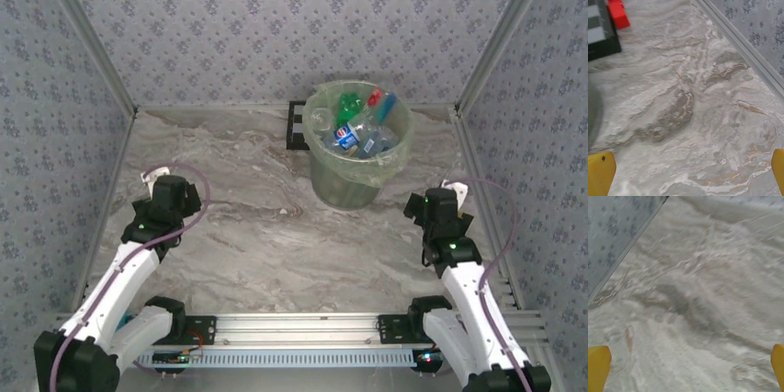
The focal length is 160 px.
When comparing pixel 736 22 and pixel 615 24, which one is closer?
pixel 615 24

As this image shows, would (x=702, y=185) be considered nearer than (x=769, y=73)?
Yes

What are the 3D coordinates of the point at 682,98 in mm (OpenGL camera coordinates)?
(-7, -2, -282)

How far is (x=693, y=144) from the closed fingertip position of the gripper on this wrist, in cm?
15.5

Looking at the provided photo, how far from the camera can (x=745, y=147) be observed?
0.776 ft

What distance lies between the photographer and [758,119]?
0.842 ft

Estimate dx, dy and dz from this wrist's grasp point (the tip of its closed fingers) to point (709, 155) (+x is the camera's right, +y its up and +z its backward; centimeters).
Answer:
(3.1, -5.0, -14.1)

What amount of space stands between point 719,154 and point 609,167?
0.18 meters

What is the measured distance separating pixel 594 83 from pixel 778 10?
14.87 inches

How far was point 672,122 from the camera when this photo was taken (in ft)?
0.86

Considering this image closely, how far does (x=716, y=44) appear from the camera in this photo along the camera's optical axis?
343mm

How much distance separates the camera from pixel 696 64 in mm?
318

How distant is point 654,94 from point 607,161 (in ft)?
0.67

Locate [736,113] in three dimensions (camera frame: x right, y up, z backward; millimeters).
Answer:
(85, -26, -264)

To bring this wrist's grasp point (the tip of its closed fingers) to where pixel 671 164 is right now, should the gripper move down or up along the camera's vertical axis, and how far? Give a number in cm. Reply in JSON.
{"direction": "down", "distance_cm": 6.1}

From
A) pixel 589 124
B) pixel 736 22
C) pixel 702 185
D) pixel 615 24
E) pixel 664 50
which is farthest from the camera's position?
pixel 736 22

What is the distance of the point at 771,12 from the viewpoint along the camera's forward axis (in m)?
0.31

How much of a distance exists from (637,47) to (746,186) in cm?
32.6

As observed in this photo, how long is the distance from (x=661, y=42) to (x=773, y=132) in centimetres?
28.3

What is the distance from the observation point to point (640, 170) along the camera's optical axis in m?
0.23

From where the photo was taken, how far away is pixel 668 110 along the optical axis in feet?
0.90

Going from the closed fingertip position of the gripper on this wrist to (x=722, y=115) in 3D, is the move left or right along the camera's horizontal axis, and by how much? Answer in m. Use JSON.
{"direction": "right", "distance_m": 0.057}

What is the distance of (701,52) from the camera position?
0.33 m

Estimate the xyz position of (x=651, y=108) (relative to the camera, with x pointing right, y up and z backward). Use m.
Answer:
(-0.059, -0.019, -0.276)

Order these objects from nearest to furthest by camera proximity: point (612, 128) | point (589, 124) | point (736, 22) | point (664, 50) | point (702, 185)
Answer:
1. point (702, 185)
2. point (589, 124)
3. point (612, 128)
4. point (664, 50)
5. point (736, 22)

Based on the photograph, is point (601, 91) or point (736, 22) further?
point (736, 22)

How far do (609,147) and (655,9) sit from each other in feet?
1.14
